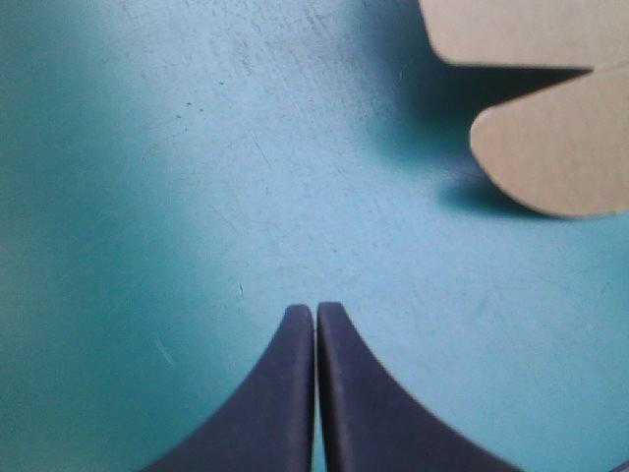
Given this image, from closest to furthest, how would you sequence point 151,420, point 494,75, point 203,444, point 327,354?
1. point 203,444
2. point 327,354
3. point 151,420
4. point 494,75

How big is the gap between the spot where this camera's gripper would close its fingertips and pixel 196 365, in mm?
177

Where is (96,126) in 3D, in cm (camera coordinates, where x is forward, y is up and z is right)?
(35.1, 6.1, -15.3)

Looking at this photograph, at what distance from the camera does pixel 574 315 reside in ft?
0.96

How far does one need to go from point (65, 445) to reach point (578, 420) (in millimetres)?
272

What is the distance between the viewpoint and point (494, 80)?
0.38m

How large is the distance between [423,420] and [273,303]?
0.746ft

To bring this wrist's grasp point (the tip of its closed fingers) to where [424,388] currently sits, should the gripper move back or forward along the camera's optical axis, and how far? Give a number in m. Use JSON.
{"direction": "forward", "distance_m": 0.152}

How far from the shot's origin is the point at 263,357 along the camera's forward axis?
9.1 centimetres

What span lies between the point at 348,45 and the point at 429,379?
26.2 cm

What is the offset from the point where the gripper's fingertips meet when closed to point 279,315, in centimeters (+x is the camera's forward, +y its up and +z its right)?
(16.9, -3.0, -2.0)

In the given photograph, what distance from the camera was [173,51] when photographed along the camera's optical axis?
38.8 cm

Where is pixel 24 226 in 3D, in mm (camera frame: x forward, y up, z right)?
(312, -9, -182)

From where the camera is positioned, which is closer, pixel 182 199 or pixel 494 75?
pixel 182 199

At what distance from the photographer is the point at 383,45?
398 mm

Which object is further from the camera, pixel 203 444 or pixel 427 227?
pixel 427 227

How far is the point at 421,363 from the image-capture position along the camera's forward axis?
27.8cm

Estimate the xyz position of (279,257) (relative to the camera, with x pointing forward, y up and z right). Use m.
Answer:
(0.307, -0.029, -0.020)

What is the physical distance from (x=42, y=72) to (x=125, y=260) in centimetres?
17.7

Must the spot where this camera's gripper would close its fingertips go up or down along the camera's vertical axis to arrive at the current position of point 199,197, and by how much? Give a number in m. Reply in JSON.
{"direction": "up", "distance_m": 0.041}

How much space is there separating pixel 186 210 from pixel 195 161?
0.128ft

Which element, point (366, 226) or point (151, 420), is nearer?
point (151, 420)

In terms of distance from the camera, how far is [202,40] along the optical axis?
39.5cm

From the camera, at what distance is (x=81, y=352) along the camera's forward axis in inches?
10.88

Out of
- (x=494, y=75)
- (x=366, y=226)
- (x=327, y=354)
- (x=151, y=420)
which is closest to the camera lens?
(x=327, y=354)

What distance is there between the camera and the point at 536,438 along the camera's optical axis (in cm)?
26.1

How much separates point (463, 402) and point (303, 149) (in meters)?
0.19
